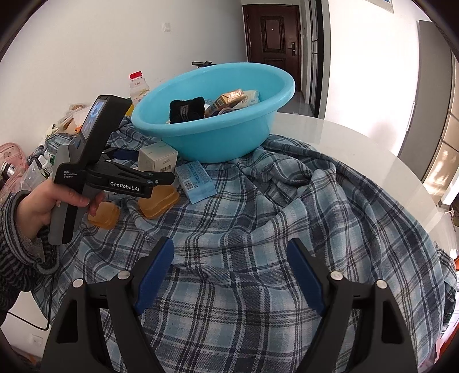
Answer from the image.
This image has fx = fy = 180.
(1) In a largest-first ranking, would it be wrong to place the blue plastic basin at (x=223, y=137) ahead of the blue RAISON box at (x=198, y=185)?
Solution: no
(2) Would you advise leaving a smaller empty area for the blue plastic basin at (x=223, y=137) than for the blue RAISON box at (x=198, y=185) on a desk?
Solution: no
